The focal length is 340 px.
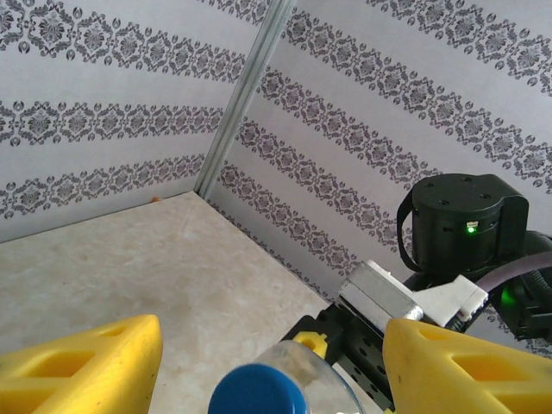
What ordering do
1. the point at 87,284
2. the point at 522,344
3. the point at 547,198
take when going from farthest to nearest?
the point at 522,344 → the point at 547,198 → the point at 87,284

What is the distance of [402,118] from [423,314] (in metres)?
0.604

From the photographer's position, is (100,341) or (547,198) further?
(547,198)

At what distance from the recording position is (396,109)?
69.2 centimetres

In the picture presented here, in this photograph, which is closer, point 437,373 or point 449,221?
point 437,373

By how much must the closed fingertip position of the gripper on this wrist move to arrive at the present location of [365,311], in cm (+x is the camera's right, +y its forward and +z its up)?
(4.9, 8.5, -2.0)

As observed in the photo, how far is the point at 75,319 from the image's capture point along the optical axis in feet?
1.623

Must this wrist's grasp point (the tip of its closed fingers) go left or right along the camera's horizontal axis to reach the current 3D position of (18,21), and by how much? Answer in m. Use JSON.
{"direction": "left", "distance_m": 0.297}

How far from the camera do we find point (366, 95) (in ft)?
2.338

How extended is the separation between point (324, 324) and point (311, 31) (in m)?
0.683

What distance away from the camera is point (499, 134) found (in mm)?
619

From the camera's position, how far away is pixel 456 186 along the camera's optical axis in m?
0.240

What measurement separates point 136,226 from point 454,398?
72.4cm

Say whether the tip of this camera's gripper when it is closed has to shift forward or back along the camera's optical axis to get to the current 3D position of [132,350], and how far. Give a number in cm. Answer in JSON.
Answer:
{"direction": "back", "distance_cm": 1.7}

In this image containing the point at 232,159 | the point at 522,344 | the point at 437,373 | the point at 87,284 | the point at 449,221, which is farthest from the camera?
the point at 232,159

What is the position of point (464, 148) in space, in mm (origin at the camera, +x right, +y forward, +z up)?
(376, 651, 118)

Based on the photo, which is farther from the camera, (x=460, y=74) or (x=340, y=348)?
(x=460, y=74)

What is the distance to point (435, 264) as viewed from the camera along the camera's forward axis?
0.794ft

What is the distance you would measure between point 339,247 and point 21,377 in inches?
31.52

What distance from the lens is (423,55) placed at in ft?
2.117

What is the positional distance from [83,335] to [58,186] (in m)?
0.605

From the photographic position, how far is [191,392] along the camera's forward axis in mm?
486

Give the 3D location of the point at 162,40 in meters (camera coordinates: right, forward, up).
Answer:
(-0.183, 0.573, 0.289)

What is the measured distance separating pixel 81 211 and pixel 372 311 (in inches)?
25.41

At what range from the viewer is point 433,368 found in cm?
6.7

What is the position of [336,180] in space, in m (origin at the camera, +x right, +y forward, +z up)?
(0.155, 0.791, 0.068)

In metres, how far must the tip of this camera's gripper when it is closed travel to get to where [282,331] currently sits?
0.604
